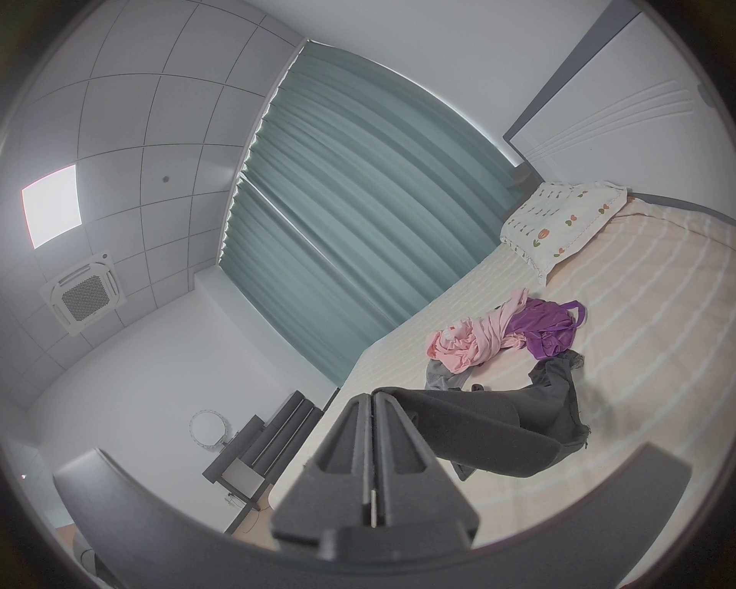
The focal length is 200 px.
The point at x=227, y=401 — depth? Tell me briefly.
Close to 2.1 m.
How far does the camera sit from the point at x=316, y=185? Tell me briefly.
1.7 m or so.
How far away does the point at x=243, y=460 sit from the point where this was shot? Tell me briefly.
Roughly 1.6 m.
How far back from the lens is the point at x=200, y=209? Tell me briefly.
About 1.8 m.
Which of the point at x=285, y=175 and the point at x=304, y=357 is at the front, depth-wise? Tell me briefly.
The point at x=285, y=175.
